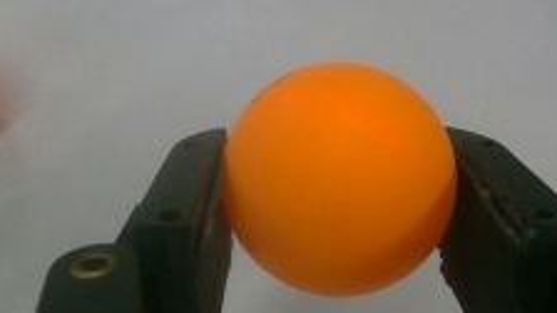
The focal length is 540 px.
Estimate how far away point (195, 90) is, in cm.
20.3
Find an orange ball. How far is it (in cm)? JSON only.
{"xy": [341, 157], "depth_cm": 6.7}
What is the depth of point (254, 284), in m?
0.171
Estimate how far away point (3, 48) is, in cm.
19.8
